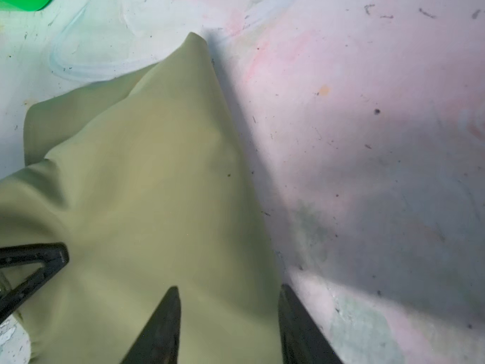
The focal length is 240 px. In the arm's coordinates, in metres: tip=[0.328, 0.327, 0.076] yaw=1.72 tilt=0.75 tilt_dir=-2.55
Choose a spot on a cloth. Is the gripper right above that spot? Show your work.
Cloth: at (134, 186)
Going straight down, the gripper lands at: (257, 264)
Gap right in the image ≈ -0.086 m
Gap up in the image ≈ 0.045 m
Image right, in the arm's axes = (cos(yaw), sin(yaw)) = (cos(1.72), sin(1.72)) = (-0.149, 0.989)
Image up, in the arm's axes = (-sin(yaw), cos(yaw)) = (-0.989, -0.149)
Move = gap right * image right + gap up * image up = -0.086 * (-0.149, 0.989) + 0.045 * (-0.989, -0.149) = (-0.032, -0.092) m
Goal = tip + move = (0.328, 0.327) + (-0.032, -0.092) = (0.296, 0.235) m
Distance to move = sqrt((-0.032)^2 + (-0.092)^2) = 0.097 m
Lined up (within 0.02 m)? 0.097 >= 0.02, so no
